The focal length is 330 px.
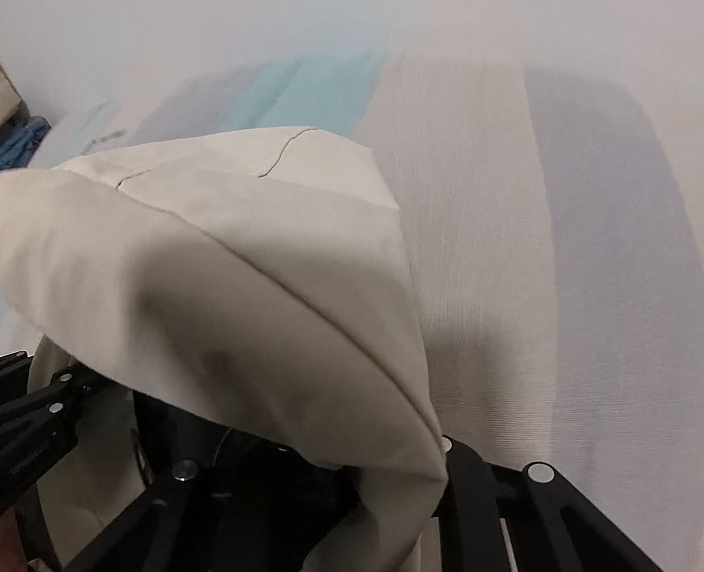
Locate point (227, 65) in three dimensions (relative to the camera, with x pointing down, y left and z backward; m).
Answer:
(-0.303, 0.173, -0.366)

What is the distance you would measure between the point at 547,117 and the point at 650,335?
0.650 ft

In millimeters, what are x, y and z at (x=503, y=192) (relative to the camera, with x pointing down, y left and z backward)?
(-63, -100, -202)

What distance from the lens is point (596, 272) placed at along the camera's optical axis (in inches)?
6.56

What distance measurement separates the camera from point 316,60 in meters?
0.330

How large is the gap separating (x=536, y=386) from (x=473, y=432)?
0.135ft

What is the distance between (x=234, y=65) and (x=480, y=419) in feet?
1.564

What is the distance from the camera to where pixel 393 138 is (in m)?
0.241

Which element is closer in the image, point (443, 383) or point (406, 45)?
point (443, 383)

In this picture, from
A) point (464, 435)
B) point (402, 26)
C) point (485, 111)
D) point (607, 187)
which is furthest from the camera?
point (402, 26)

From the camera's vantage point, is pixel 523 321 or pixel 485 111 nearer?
pixel 523 321

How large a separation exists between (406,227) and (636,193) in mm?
192

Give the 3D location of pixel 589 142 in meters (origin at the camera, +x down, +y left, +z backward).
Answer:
(-0.124, -0.198, -0.211)

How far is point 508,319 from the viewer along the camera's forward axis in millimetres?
167

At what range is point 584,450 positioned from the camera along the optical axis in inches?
4.99

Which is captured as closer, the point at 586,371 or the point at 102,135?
the point at 586,371

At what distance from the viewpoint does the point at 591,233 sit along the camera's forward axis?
0.178 meters

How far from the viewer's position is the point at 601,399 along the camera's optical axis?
13.6cm

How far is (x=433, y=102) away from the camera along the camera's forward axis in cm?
25.5

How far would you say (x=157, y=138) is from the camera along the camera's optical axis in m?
0.302

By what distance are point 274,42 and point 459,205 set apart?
1.121 ft

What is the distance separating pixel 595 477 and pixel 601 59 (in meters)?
0.436

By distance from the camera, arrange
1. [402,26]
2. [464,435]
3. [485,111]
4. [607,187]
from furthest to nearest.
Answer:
[402,26] > [485,111] > [607,187] > [464,435]
